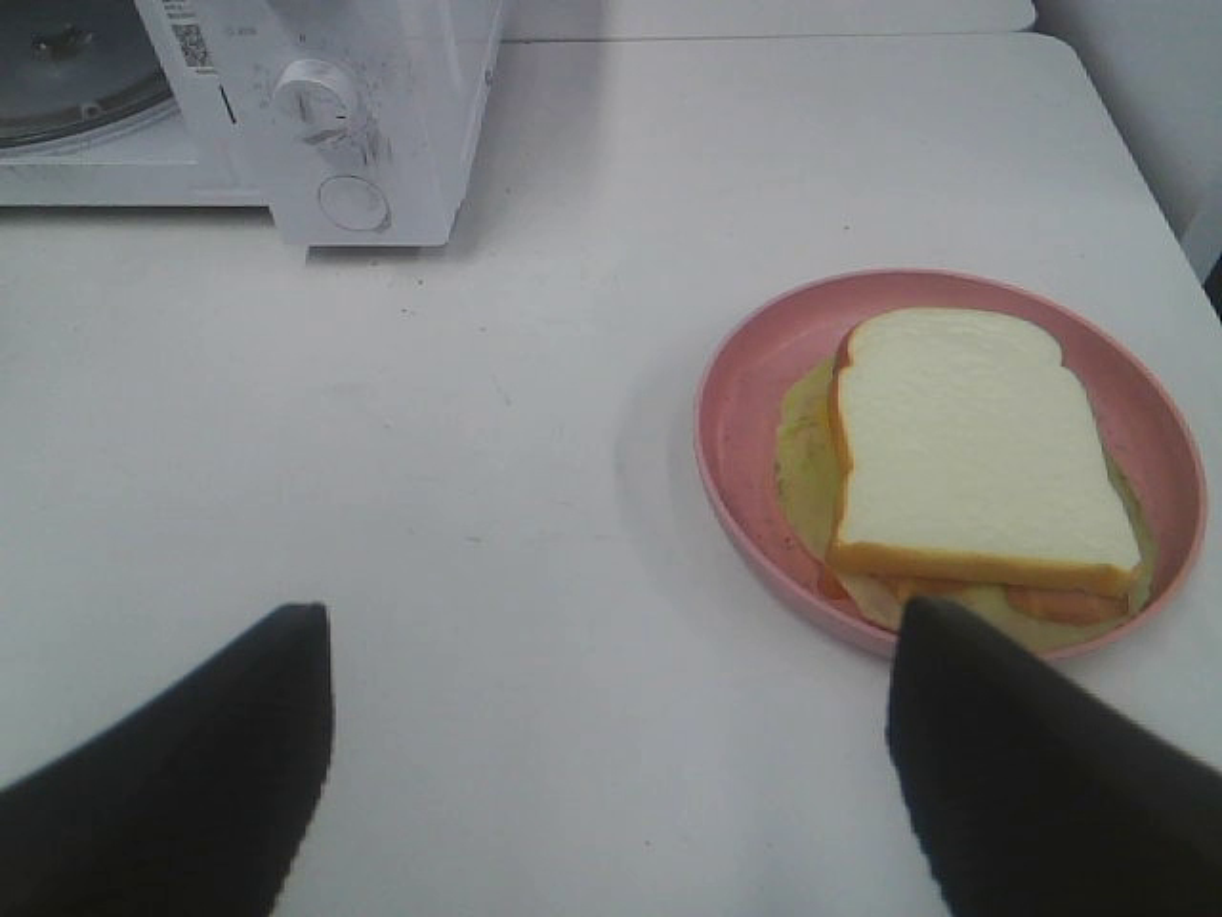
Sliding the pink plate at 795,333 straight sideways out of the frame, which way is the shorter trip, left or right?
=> right
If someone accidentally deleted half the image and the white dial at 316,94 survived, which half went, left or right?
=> right
